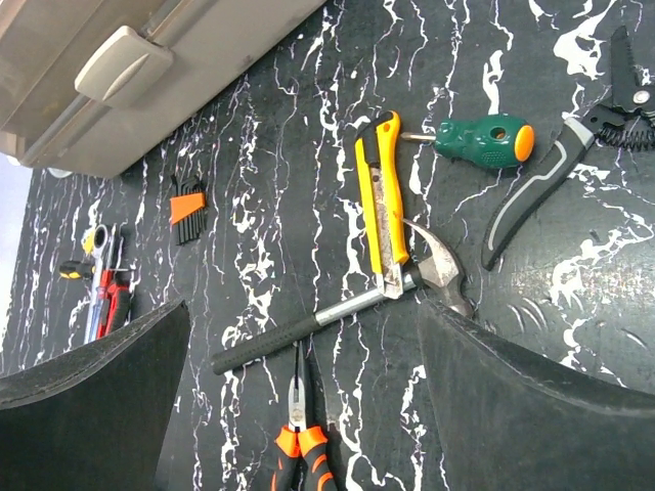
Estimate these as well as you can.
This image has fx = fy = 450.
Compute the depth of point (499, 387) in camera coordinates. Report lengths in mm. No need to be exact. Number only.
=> 86
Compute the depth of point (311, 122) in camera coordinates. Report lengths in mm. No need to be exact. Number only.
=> 412
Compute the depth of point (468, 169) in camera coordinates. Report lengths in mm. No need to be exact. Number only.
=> 317
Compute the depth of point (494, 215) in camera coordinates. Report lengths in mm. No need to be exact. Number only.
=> 291
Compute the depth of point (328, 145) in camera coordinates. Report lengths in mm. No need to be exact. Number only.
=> 396
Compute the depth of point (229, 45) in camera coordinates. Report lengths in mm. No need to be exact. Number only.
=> 428
